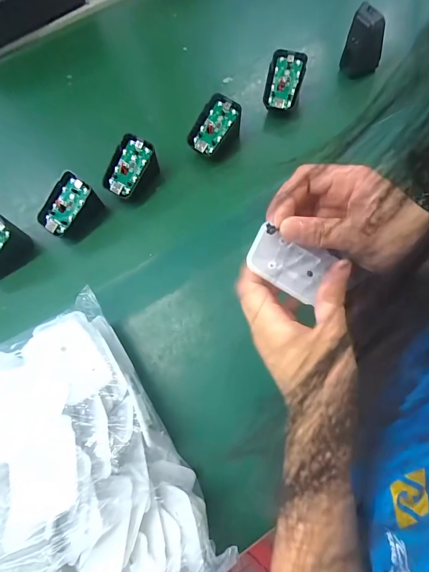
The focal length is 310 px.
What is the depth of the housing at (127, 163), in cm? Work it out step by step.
Endpoints: (147, 141), (119, 197)
Real span ≈ 7.5 cm
Span in the image = √((147 - 119)² + (197 - 141)²) = 63 px
Depth = focal length · real span / span in the image = 310 · 7.5 / 63 = 36.9 cm
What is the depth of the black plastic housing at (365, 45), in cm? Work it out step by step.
Endpoints: (374, 7), (353, 79)
Real span ≈ 9.5 cm
Span in the image = √((374 - 353)² + (79 - 7)²) = 75 px
Depth = focal length · real span / span in the image = 310 · 9.5 / 75 = 39.3 cm
